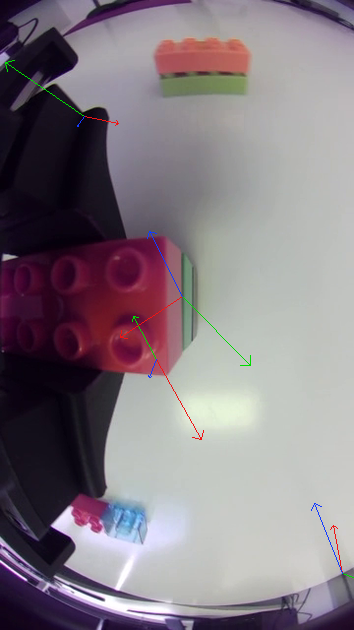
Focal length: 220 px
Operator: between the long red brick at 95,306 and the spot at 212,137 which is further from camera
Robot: The spot at 212,137.
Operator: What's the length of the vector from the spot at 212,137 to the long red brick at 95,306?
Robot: 123 mm.
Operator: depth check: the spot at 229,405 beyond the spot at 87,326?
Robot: Yes.
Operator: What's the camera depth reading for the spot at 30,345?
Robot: 63 mm.
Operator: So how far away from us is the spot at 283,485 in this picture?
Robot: 108 mm.
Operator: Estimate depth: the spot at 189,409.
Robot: 114 mm.
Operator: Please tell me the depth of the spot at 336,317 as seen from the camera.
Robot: 104 mm.
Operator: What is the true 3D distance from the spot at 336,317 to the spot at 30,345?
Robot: 143 mm.
